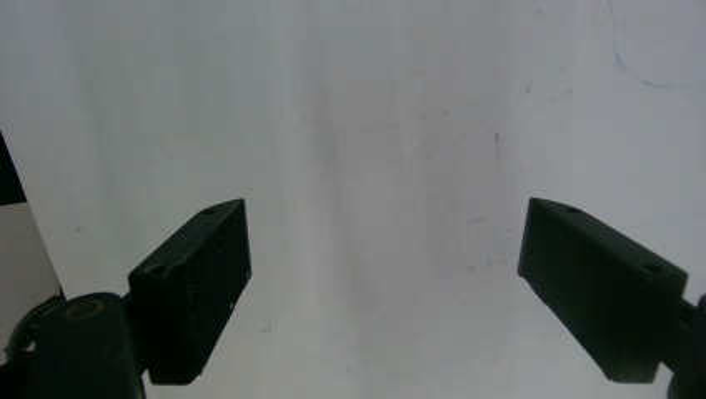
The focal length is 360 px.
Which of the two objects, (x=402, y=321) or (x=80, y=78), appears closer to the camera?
(x=80, y=78)

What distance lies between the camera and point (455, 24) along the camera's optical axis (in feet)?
0.581

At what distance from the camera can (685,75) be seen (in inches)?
7.62

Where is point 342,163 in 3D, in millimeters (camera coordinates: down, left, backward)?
(-18, 5, -186)

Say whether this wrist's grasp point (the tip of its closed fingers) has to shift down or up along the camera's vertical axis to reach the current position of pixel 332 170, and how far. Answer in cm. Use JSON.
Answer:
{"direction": "up", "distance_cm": 2.1}

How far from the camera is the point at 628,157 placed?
0.200 m

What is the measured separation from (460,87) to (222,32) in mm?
119

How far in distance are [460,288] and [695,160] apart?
0.152m

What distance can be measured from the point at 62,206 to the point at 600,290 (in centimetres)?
22.4

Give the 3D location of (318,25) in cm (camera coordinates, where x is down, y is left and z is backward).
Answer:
(-8.3, 1.6, -17.2)

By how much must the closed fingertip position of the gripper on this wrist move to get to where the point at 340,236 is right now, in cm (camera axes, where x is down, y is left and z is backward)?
(1.4, 1.5, -8.2)

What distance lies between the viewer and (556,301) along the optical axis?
88mm

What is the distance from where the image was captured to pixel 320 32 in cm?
17.2

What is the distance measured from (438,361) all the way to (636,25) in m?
0.212

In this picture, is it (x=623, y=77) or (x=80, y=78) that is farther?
(x=623, y=77)

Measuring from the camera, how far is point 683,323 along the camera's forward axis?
6.3 centimetres

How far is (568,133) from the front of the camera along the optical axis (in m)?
0.194

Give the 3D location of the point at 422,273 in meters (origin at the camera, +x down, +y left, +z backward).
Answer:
(0.042, -0.039, -0.202)

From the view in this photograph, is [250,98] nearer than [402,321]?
Yes

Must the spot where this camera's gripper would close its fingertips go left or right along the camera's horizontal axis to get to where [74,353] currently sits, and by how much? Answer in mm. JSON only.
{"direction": "left", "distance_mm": 50}

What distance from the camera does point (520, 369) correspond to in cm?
22.1

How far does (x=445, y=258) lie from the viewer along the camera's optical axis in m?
0.202

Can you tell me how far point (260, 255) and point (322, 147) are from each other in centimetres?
6.6

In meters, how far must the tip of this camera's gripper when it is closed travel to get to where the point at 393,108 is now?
0.088

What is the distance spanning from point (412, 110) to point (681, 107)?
15.1cm
